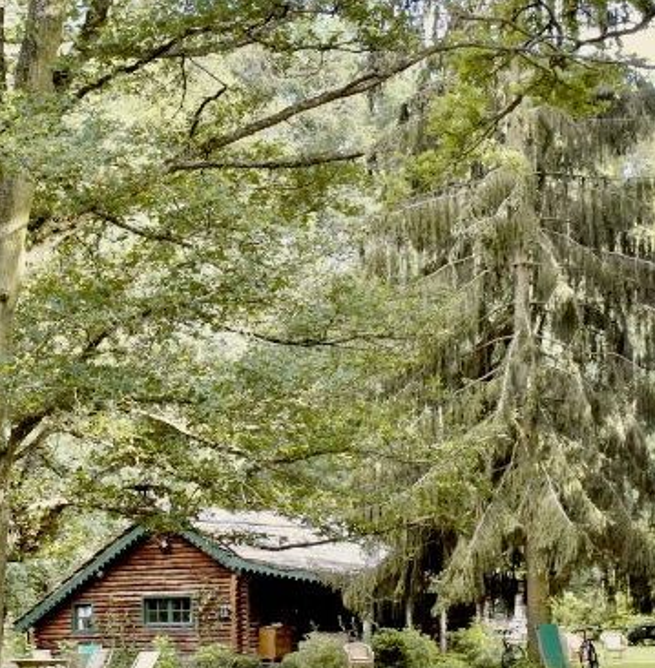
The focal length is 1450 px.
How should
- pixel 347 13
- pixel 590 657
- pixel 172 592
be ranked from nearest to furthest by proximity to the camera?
pixel 347 13, pixel 590 657, pixel 172 592

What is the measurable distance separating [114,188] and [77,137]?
1.32 meters

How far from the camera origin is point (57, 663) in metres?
28.9

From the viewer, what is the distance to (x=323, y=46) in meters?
12.5

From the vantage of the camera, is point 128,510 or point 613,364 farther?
point 613,364

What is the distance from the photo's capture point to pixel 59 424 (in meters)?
13.6

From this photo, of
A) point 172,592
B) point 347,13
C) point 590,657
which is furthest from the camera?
point 172,592

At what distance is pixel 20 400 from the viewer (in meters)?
12.1

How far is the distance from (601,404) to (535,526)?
3.57 metres

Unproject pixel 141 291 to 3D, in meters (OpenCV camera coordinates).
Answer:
(-1.71, -0.39, 13.31)

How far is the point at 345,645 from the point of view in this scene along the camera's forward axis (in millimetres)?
32934

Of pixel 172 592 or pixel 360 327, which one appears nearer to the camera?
pixel 360 327

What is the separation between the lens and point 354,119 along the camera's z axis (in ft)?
192

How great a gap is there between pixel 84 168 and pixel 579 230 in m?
20.7

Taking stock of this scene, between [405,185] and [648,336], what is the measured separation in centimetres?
1802

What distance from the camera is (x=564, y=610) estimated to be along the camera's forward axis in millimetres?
48022

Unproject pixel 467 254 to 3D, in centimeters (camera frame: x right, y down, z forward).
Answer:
(296, -167, 3077)

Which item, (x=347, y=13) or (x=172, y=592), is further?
(x=172, y=592)

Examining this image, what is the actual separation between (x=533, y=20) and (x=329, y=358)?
328 cm

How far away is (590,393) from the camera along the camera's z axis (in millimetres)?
29885

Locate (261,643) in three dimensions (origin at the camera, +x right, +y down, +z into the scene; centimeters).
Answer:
(-165, 776, 3591)

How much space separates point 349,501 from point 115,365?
2.62 m

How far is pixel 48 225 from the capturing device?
14.2 meters
